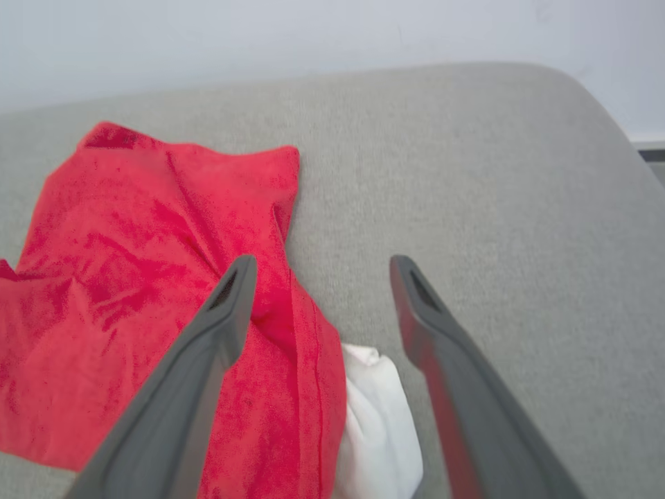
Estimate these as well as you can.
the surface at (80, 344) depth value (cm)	21.3
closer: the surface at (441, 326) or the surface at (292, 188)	surface at (441, 326)
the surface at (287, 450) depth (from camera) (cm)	17.4
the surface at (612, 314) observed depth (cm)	22.8
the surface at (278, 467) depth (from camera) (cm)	17.1
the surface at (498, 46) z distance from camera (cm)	53.1
